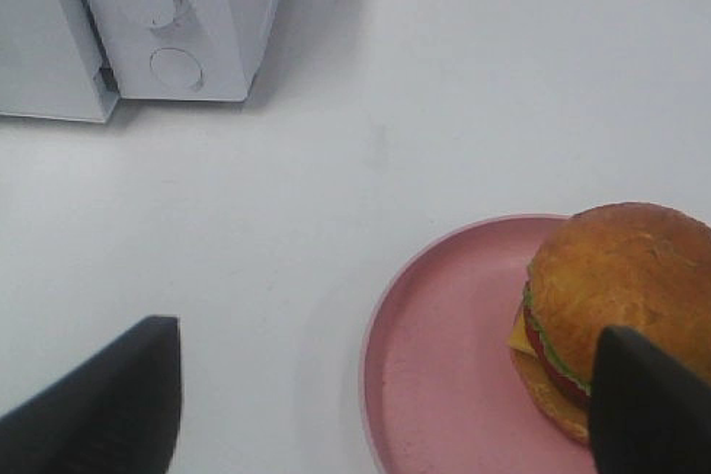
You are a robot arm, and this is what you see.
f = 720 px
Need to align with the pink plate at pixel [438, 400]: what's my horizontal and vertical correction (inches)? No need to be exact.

Right by 1 in, down by 7 in.

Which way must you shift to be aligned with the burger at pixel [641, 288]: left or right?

Right.

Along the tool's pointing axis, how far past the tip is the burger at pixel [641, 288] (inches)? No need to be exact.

7 in.

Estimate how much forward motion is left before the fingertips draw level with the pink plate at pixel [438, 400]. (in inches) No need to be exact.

8 in.

